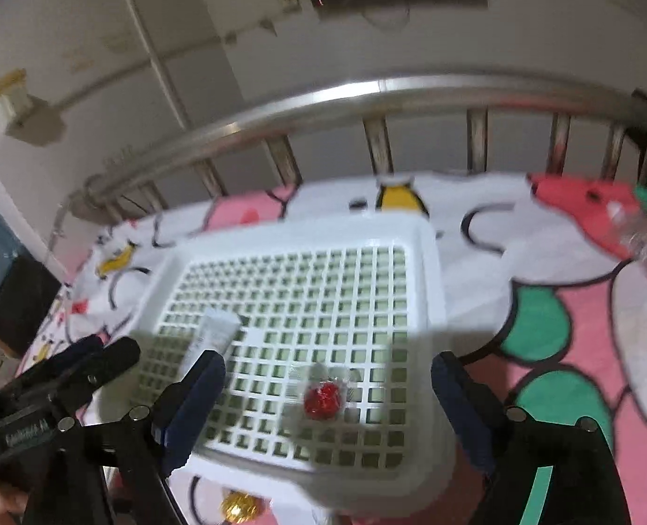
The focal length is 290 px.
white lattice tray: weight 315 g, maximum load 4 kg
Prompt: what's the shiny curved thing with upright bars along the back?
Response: it's a metal rail, like the end of a bed frame.

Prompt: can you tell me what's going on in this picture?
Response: a black gripper is reaching over a white lattice tray holding a small white packet and a red-wrapped item, set on a colourful cartoon-print cloth by a metal rail.

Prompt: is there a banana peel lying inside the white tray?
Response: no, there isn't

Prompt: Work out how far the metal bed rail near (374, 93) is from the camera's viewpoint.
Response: About 31 centimeters.

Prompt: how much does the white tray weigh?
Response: 315 g

